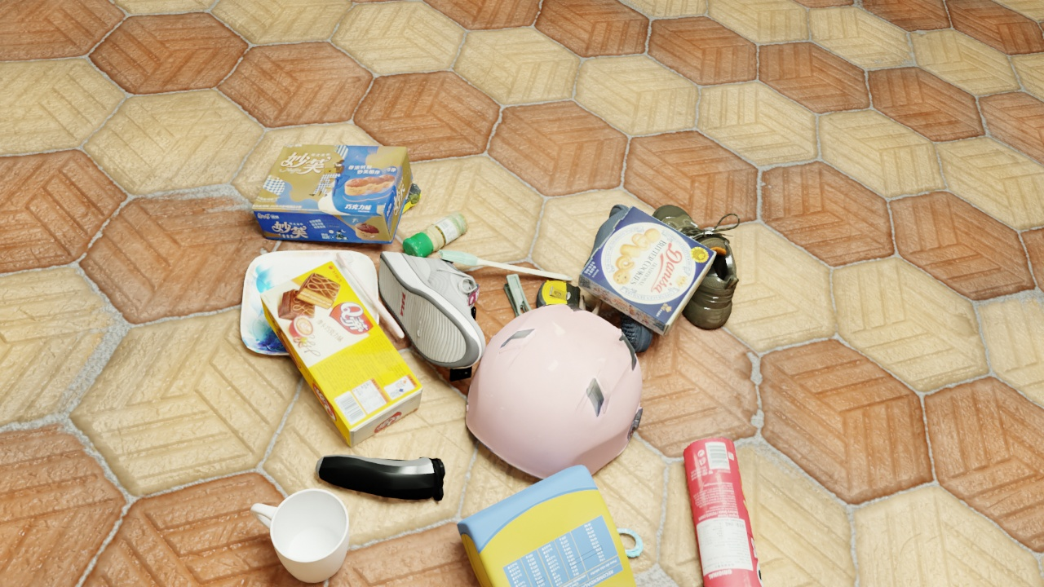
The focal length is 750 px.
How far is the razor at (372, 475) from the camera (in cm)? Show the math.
Opposite edges: (317, 473), (444, 477)
Actual size parallel to the image plane: about 15.4 cm
Size in pixels = sqrt((444 - 317)^2 + (477 - 473)^2) = 127 px
Distance = focal length * actual size / size in pixels = 750 * 15.4 / 127 = 90.9 cm
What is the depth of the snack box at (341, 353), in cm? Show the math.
Opposite edges: (295, 277), (390, 425)
Actual size parallel to the image plane: about 23.2 cm
Size in pixels = sqrt((390 - 295)^2 + (425 - 277)^2) = 176 px
Distance = focal length * actual size / size in pixels = 750 * 23.2 / 176 = 98.9 cm
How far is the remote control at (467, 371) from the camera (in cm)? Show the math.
Opposite edges: (471, 308), (466, 378)
Actual size parallel to the image plane: about 9.9 cm
Size in pixels = sqrt((471 - 466)^2 + (378 - 308)^2) = 70 px
Distance = focal length * actual size / size in pixels = 750 * 9.9 / 70 = 106.1 cm
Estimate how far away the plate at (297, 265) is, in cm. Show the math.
Opposite edges: (243, 292), (377, 292)
Actual size parallel to the image plane: about 19.3 cm
Size in pixels = 377 - 243 = 134 px
Distance = focal length * actual size / size in pixels = 750 * 19.3 / 134 = 108.0 cm
